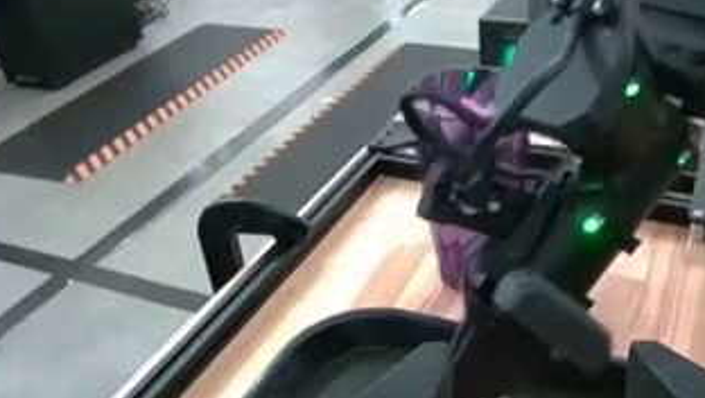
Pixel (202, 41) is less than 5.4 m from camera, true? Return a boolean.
true

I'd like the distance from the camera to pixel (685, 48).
0.37 m

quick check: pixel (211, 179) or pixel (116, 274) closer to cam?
pixel (116, 274)

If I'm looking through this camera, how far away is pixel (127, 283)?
2.14 m

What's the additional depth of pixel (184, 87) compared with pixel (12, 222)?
0.81 m

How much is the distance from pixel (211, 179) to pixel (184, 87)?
0.85 m

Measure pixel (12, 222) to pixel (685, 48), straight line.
2.46 m

